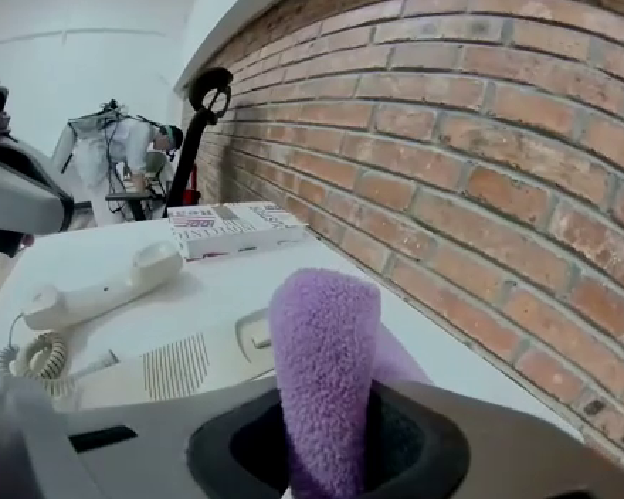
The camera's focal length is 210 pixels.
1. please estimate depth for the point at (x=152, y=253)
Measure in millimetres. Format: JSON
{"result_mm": 248}
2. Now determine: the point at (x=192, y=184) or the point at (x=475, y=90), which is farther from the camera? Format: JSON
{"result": "point at (x=192, y=184)"}
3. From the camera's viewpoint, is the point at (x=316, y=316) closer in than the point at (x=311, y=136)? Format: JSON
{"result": true}
